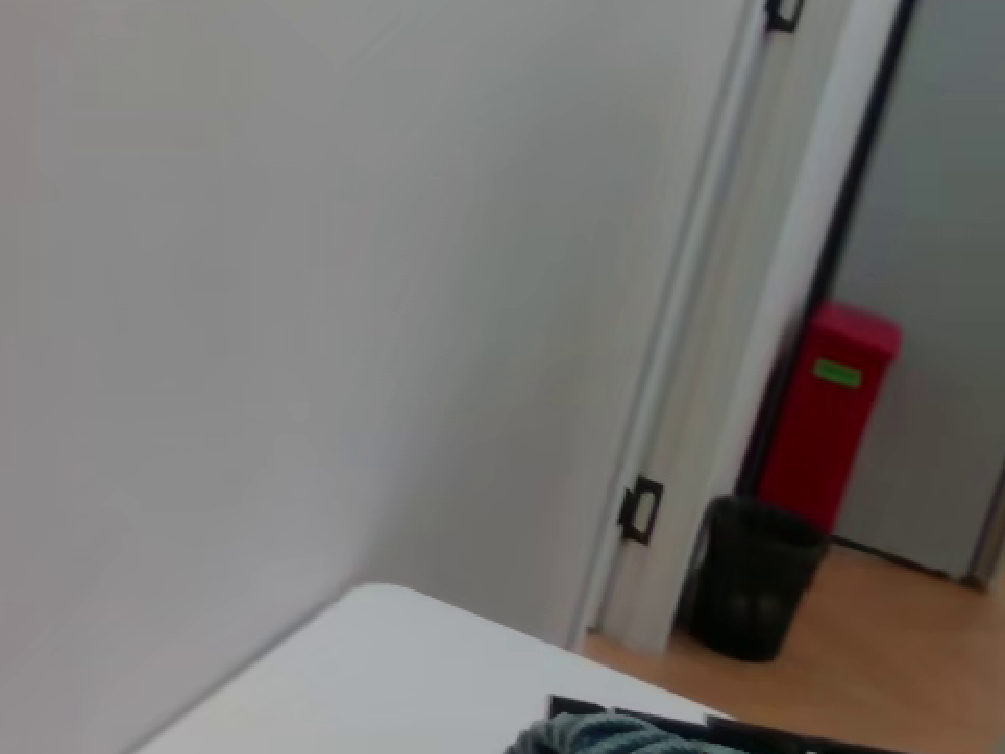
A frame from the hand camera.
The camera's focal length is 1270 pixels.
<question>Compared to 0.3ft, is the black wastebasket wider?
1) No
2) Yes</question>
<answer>2</answer>
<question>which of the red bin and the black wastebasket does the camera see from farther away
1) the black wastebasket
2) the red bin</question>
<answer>2</answer>
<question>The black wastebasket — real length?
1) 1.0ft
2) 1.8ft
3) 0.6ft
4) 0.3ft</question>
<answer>1</answer>
